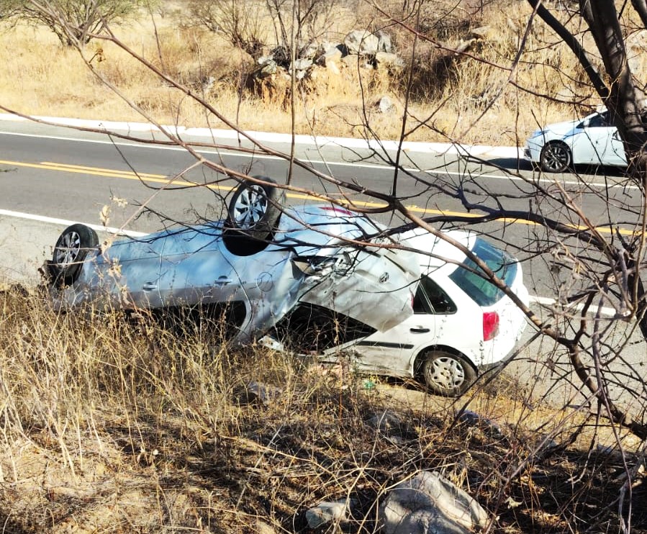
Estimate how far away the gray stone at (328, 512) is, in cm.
335.4
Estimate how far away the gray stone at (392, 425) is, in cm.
422.7
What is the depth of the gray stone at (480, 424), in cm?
421.1
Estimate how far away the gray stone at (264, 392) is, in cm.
466.4
